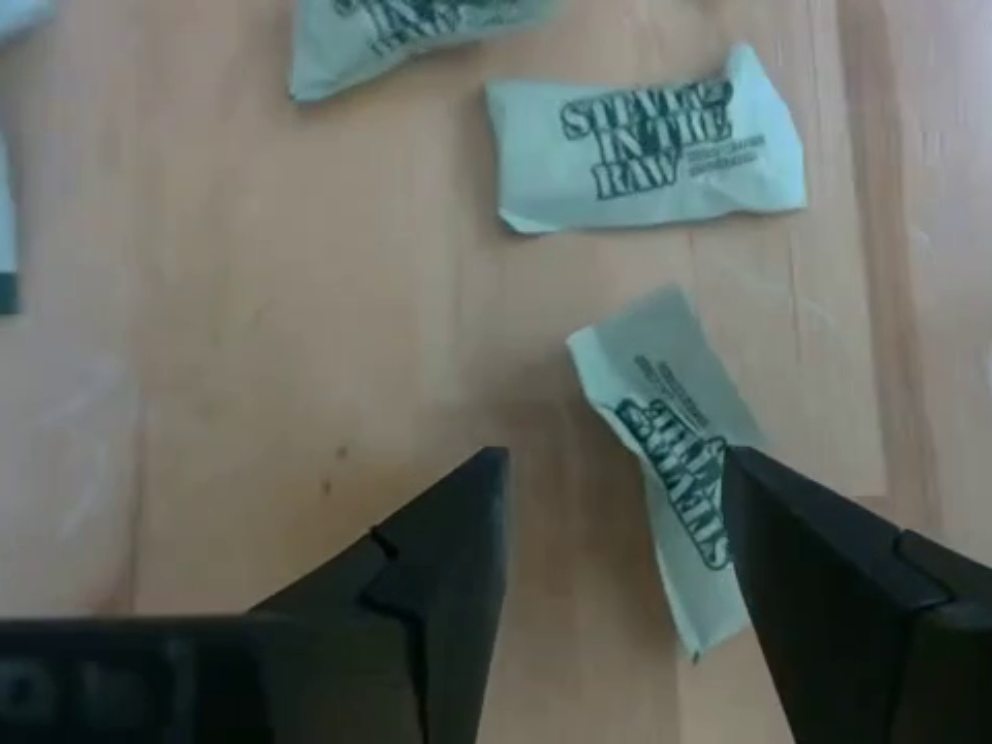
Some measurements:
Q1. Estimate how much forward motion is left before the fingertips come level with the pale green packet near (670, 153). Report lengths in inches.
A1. 1.3

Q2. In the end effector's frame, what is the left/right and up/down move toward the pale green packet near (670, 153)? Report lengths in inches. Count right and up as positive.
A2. (0.3, 1.9)

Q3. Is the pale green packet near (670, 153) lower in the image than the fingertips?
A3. no

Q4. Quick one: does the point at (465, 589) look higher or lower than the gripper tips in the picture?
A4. lower

